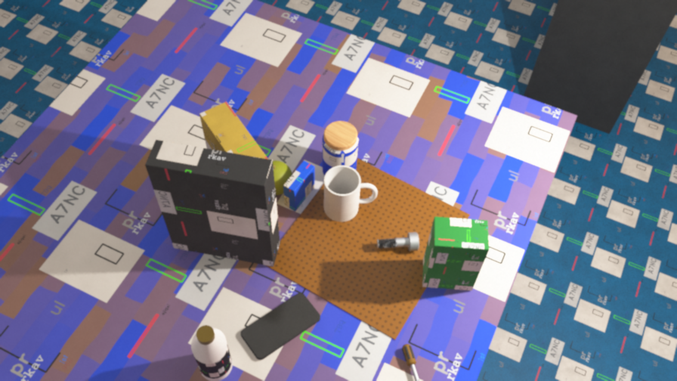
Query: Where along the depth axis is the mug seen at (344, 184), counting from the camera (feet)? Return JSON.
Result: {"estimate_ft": 4.9}
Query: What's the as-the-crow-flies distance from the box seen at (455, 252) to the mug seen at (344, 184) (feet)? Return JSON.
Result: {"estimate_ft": 1.0}
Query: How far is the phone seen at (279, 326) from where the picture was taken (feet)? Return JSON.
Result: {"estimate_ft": 4.4}
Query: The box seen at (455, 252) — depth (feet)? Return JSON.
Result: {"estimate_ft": 4.2}
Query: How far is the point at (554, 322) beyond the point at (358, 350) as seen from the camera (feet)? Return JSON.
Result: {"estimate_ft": 3.0}
